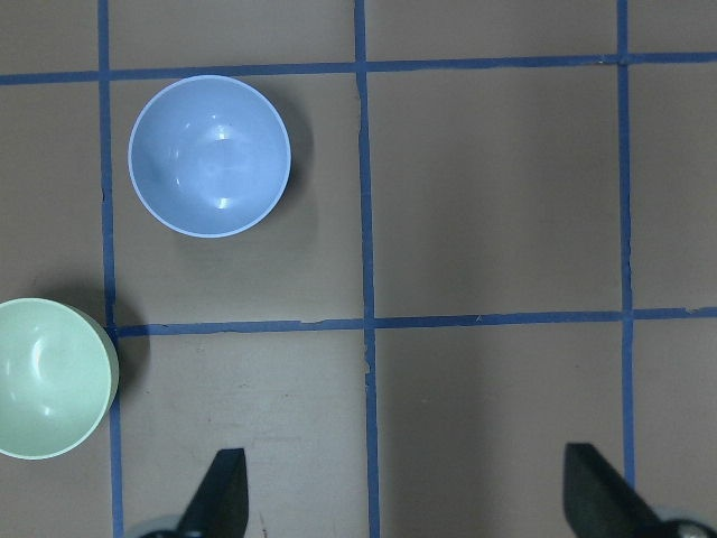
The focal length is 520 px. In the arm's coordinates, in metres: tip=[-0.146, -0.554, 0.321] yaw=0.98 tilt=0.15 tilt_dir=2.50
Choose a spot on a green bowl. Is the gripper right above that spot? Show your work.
Green bowl: at (44, 379)
Where the gripper would land: (376, 346)
Offset right in the picture ≈ -0.308 m
Offset up in the picture ≈ -0.024 m
Picture right, in the arm's axes = (cos(yaw), sin(yaw)) = (cos(0.98), sin(0.98)) = (0.557, 0.830)
Picture up, in the arm's axes = (-sin(yaw), cos(yaw)) = (-0.830, 0.557)
Move = offset right × picture right + offset up × picture up = -0.308 × (0.557, 0.830) + (-0.024) × (-0.830, 0.557) = (-0.152, -0.269) m
Target = tip + move = (-0.146, -0.554) + (-0.152, -0.269) = (-0.298, -0.823) m
Length of the move = √((-0.152)² + (-0.269)²) = 0.309 m
Lined up (within 0.02 m)? 0.309 ≥ 0.02, so no
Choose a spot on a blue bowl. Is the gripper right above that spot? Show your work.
Blue bowl: at (208, 154)
Where the gripper would land: (376, 346)
Offset right in the picture ≈ -0.151 m
Offset up in the picture ≈ 0.182 m
Picture right, in the arm's axes = (cos(yaw), sin(yaw)) = (cos(0.98), sin(0.98)) = (0.557, 0.830)
Picture up, in the arm's axes = (-sin(yaw), cos(yaw)) = (-0.830, 0.557)
Move = offset right × picture right + offset up × picture up = -0.151 × (0.557, 0.830) + 0.182 × (-0.830, 0.557) = (-0.235, -0.024) m
Target = tip + move = (-0.146, -0.554) + (-0.235, -0.024) = (-0.381, -0.578) m
Length of the move = √((-0.235)² + (-0.024)²) = 0.236 m
Lined up (within 0.02 m)? 0.236 ≥ 0.02, so no
